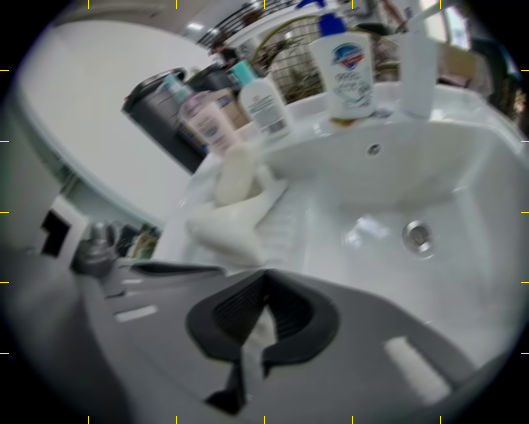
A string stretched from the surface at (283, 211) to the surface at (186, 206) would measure 185mm.
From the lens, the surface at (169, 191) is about 412mm away.
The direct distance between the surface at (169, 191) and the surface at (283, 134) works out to 462mm.
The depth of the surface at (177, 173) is 451mm.
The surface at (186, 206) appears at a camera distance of 223mm.
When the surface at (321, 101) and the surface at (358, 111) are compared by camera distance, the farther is the surface at (321, 101).
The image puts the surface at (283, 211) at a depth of 193mm.
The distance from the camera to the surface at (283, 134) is 194mm.
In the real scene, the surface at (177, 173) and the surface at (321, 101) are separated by 542mm, point to point.
